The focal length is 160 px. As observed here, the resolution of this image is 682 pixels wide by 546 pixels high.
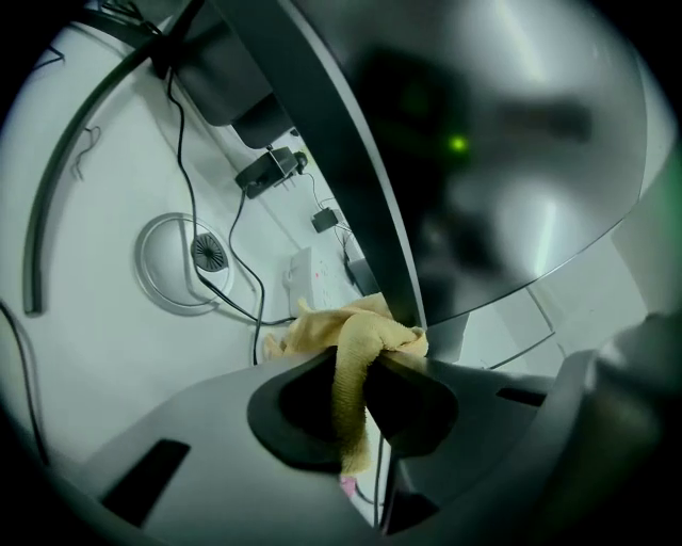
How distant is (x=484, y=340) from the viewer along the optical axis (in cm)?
204.2

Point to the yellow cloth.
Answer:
(358, 342)

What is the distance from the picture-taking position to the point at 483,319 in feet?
6.99
